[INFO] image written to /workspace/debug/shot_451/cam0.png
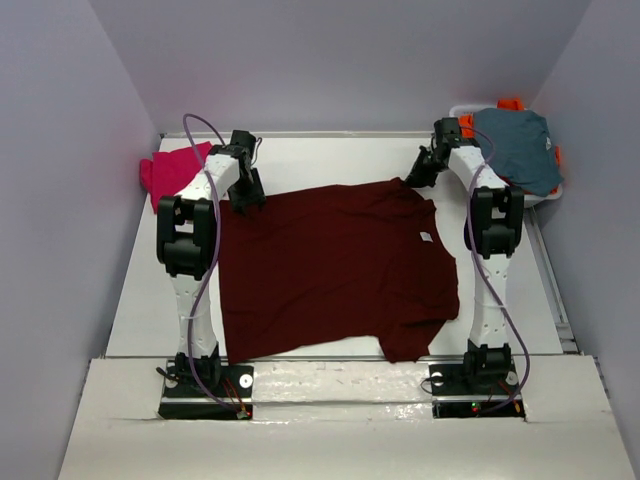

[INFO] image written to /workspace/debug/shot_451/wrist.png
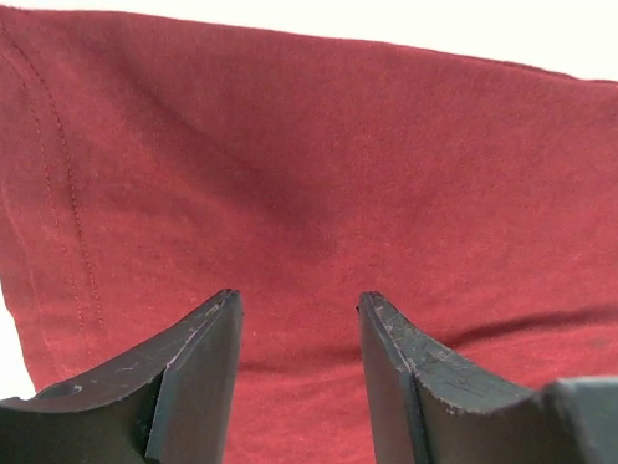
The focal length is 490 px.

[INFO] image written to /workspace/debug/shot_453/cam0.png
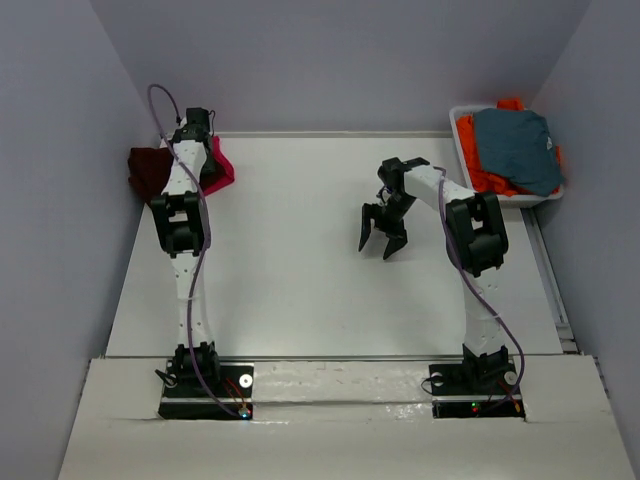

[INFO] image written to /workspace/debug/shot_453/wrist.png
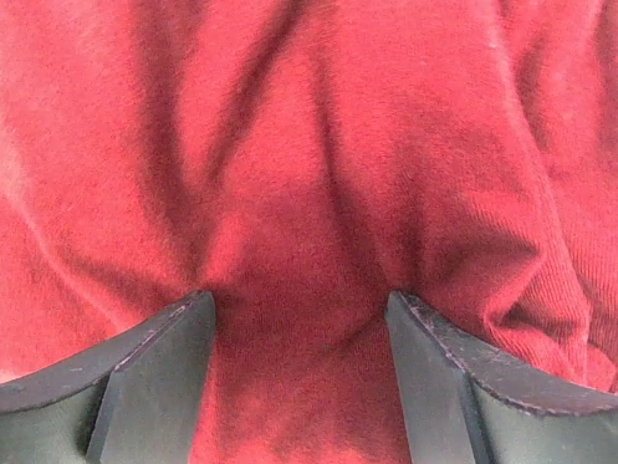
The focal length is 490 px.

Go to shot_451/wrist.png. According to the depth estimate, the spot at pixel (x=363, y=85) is 14.3cm from the camera.
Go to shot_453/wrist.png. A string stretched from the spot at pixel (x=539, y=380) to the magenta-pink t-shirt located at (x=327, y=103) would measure 8.9cm.
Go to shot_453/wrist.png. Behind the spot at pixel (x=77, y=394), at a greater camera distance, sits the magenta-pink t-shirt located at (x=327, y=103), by 5.9cm.
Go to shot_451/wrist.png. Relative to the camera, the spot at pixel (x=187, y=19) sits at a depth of 13.3cm.
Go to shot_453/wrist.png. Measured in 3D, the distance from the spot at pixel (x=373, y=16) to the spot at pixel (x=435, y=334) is 8.5cm.
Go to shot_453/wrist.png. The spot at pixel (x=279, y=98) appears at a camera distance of 13.6cm.
